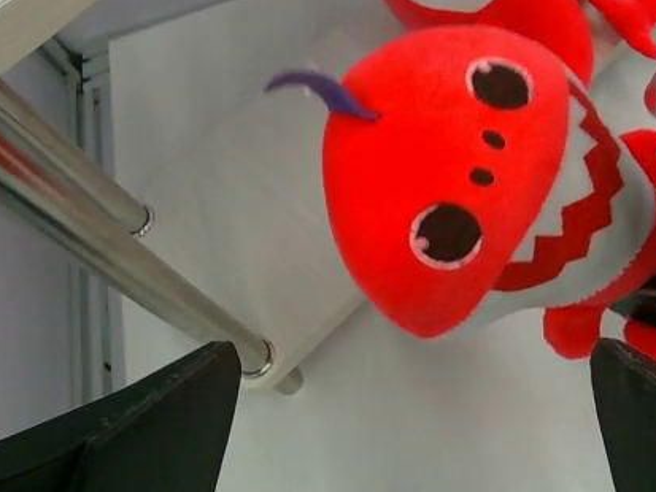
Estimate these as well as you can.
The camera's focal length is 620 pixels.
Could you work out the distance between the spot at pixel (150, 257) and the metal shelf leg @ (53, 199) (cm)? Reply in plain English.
Just about 6.3 cm.
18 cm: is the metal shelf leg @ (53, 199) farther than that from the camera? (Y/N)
Y
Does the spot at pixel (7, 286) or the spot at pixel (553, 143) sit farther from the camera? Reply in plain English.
The spot at pixel (7, 286) is deeper.
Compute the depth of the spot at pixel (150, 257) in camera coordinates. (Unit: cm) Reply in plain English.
That's 29.9 cm.
